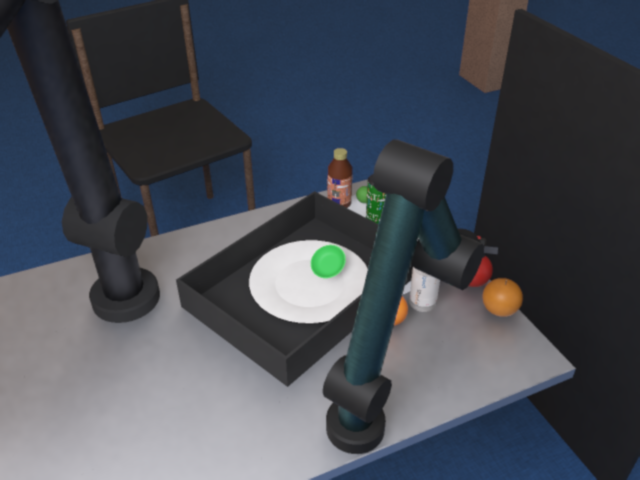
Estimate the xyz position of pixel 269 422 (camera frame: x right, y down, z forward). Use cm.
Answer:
(-8.5, 30.9, 109.8)

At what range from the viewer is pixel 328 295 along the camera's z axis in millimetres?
1323

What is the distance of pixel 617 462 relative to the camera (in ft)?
5.431

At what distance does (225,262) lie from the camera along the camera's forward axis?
4.421 feet

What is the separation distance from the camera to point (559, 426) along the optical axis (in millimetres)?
1848

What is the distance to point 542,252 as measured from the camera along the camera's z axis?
1.707 m

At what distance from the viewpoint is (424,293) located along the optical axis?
1.264 metres

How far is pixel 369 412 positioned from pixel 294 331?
1.017 ft

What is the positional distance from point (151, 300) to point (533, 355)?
74.2 centimetres

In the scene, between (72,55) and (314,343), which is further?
(314,343)

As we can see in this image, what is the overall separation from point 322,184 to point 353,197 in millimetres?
1258

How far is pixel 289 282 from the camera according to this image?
53.29 inches

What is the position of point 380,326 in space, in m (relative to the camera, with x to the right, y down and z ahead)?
(0.087, 0.125, 0.938)

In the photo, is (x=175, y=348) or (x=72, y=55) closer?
(x=72, y=55)

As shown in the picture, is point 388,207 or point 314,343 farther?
point 314,343

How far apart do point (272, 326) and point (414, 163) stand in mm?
546

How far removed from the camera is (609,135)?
4.561ft

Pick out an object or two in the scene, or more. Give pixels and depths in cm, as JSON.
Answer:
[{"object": "plate", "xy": [300, 288], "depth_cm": 133.9}, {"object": "bottle", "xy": [340, 178], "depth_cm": 150.3}]
